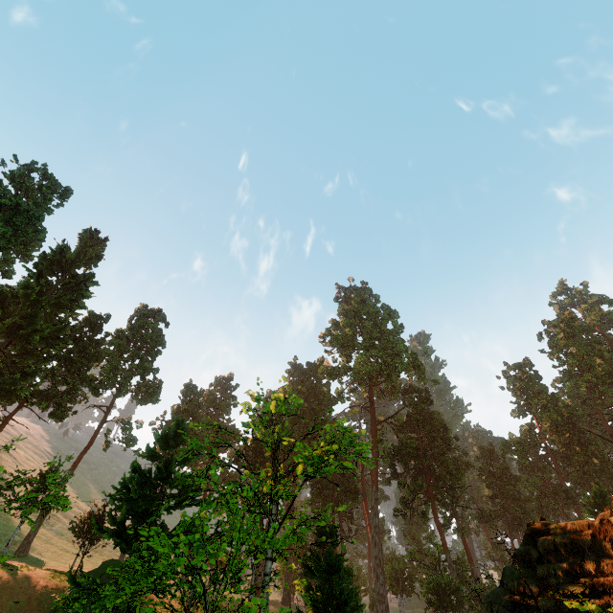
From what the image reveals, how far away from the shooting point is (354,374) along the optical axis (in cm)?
4872

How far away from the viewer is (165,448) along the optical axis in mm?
24047

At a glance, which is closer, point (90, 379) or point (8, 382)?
point (8, 382)

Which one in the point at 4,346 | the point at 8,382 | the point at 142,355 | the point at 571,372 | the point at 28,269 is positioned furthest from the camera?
the point at 571,372

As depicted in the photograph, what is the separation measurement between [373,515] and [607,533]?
38.0 m

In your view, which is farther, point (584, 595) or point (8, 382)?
point (8, 382)

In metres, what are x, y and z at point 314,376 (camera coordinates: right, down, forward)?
(1.60, 13.80, 60.09)

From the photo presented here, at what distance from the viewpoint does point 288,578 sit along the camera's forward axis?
40.9 m

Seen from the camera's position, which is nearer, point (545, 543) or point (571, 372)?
point (545, 543)

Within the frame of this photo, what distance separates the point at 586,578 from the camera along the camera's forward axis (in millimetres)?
8805

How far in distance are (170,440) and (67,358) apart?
19320 millimetres

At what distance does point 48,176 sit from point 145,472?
1848 inches

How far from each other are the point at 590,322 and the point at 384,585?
207 feet

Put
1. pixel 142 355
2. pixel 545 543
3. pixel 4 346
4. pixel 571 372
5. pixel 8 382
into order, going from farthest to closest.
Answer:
pixel 571 372 > pixel 142 355 > pixel 4 346 > pixel 8 382 > pixel 545 543

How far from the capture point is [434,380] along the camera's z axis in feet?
167

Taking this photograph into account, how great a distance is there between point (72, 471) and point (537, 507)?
64438 mm

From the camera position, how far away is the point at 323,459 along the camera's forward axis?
1371cm

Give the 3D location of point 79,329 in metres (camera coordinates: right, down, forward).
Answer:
(-27.88, 2.89, 37.72)

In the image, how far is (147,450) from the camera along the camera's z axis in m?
23.0

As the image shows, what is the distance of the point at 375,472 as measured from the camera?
44.9 metres

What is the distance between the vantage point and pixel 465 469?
48.7m

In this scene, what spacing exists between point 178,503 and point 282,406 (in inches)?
514

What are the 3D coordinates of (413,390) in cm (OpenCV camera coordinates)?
(1825, 1432, 5238)
